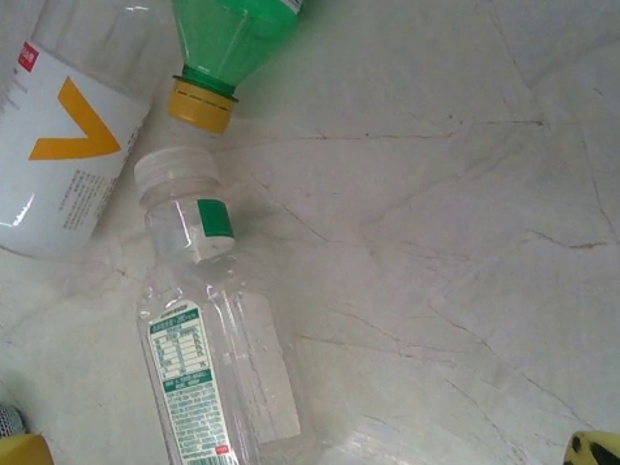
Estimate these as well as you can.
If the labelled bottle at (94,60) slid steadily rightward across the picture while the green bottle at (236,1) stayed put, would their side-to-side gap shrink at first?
yes
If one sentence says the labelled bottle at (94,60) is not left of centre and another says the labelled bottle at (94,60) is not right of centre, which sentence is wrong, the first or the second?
the first
